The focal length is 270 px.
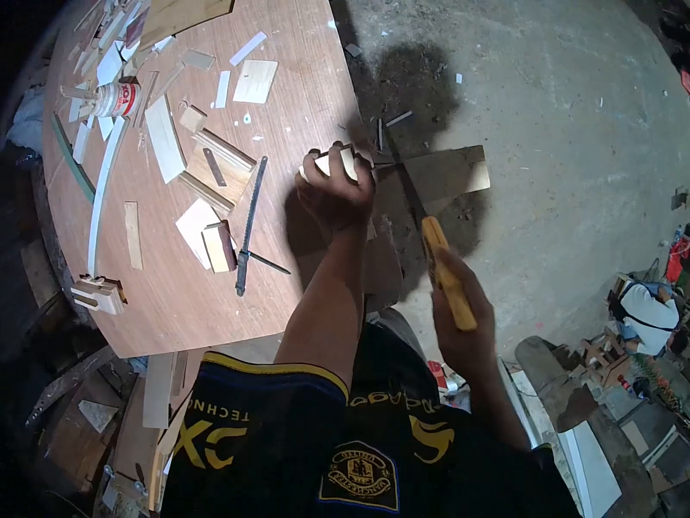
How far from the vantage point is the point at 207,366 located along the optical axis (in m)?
0.19

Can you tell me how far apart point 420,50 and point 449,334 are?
1.27 meters

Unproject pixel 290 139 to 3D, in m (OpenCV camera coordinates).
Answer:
(-0.107, -0.219, 0.451)

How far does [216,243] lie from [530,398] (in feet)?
8.05

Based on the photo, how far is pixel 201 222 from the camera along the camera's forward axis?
522 mm

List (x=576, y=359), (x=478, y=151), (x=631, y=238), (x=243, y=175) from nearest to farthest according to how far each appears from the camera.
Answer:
1. (x=478, y=151)
2. (x=243, y=175)
3. (x=631, y=238)
4. (x=576, y=359)

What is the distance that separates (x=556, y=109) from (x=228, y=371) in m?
1.75

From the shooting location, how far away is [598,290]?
1.45 m

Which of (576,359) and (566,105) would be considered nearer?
(566,105)

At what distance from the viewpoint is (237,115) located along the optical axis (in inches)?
17.11

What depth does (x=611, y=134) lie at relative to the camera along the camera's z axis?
0.95m

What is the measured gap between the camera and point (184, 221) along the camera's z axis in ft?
1.72

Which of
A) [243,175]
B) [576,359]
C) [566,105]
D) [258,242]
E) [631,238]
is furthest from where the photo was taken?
[576,359]

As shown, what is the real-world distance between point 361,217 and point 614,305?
261.4 centimetres

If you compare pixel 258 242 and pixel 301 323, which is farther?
pixel 258 242

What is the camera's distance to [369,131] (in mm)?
1127

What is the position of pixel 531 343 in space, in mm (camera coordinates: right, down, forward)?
(1516, 704, 1709)

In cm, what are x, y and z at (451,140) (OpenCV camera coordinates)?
(48.9, -57.9, 111.3)

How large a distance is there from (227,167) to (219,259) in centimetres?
19.2

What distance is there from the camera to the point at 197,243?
0.55 metres

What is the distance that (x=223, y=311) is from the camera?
0.62 metres

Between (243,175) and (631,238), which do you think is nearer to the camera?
(243,175)

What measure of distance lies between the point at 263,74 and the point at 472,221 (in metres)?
1.24
